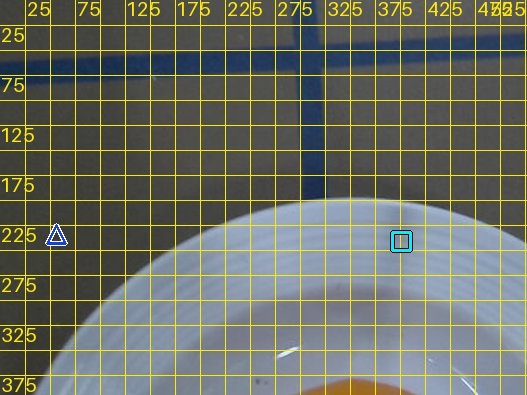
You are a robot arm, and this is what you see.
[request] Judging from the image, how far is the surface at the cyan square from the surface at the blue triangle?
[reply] 130 mm.
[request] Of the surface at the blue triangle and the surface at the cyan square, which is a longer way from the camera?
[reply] The surface at the blue triangle.
